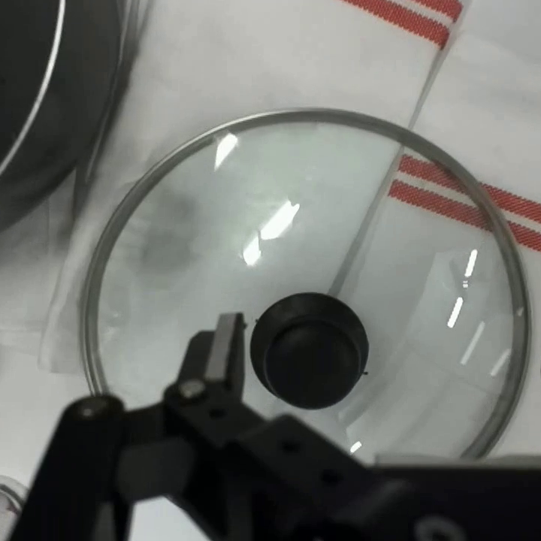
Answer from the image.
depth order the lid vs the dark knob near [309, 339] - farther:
The lid.
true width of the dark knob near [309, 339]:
0.06m.
